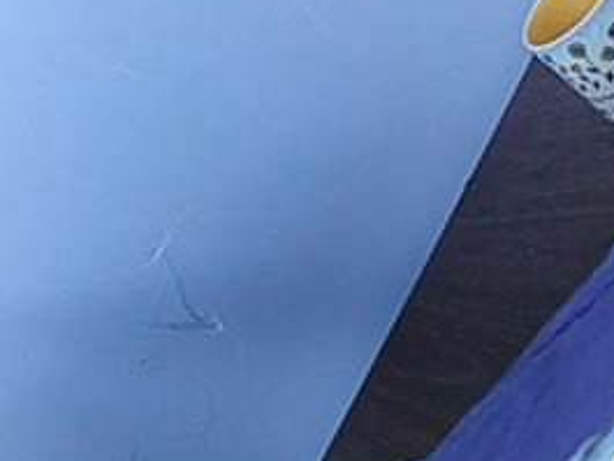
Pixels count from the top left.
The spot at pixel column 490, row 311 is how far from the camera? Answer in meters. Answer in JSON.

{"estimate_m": 0.592}

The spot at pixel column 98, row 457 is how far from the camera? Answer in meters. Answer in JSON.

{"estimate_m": 0.671}

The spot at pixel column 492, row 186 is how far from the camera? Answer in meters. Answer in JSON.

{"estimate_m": 0.697}

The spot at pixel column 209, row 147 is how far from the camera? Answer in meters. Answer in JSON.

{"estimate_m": 0.717}

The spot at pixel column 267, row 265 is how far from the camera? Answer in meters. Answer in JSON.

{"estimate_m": 0.733}

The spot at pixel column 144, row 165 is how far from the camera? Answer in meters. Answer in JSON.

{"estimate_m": 0.697}

